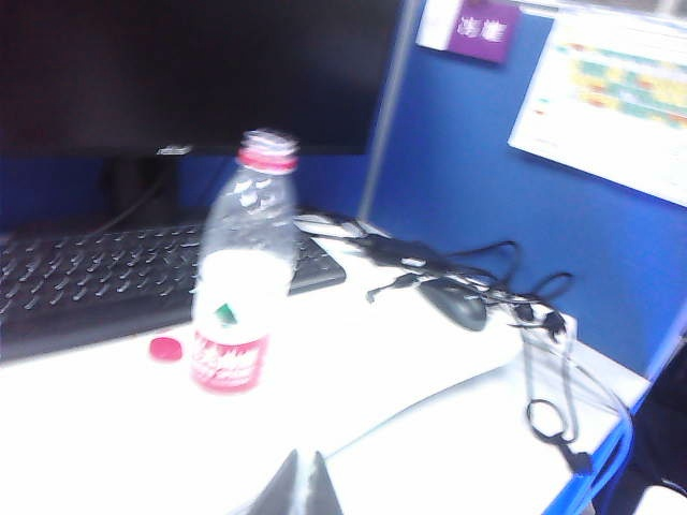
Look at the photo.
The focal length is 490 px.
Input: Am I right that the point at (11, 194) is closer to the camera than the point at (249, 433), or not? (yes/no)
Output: No
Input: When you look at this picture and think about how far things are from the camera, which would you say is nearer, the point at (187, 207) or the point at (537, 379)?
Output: The point at (537, 379) is nearer.
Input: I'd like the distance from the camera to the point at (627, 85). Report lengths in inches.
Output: About 25.4 inches.
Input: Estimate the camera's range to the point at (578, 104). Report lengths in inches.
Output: I'd say 27.2 inches.
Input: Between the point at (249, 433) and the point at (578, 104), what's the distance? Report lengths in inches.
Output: Around 24.3 inches.
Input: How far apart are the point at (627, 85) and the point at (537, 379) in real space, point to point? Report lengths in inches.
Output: I'd say 15.9 inches.
